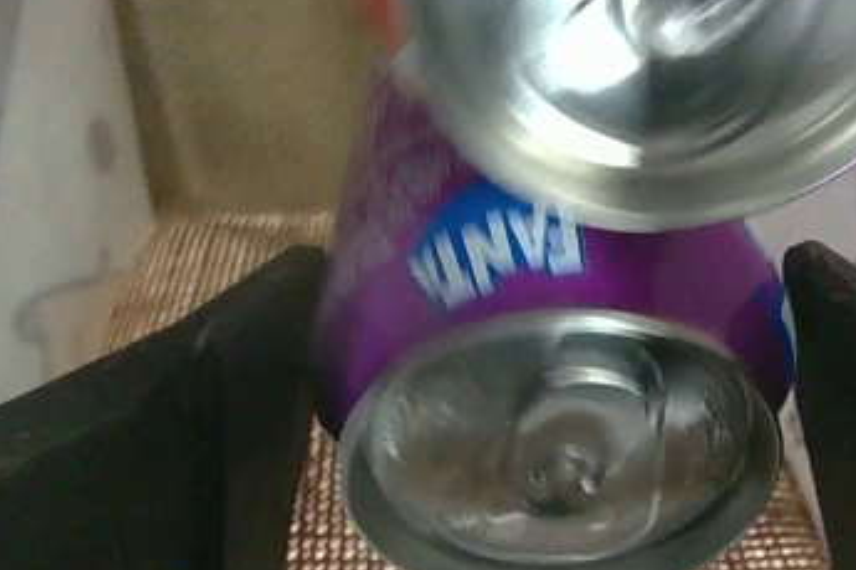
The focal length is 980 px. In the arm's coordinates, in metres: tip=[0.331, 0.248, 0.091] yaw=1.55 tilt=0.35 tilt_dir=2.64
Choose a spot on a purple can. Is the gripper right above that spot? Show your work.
Purple can: pixel (549, 392)
Spot straight below the gripper: (555, 260)
Error right in the picture ≈ -0.007 m
Error up in the picture ≈ 0.016 m (as if seen from straight overhead; perspective puts the point's pixel below the landing spot)
Picture right, in the arm's axes = (cos(yaw), sin(yaw)) = (cos(1.55), sin(1.55)) = (0.021, 1.000)
Picture up, in the arm's axes = (-sin(yaw), cos(yaw)) = (-1.000, 0.021)
Move = error right × picture right + error up × picture up = -0.007 × (0.021, 1.000) + 0.016 × (-1.000, 0.021) = (-0.016, -0.007) m
New position = tip + move = (0.331, 0.248) + (-0.016, -0.007) = (0.315, 0.241) m
Length of the move = √((-0.016)² + (-0.007)²) = 0.017 m
Lined up (within 0.02 m)? 0.017 < 0.02, so yes
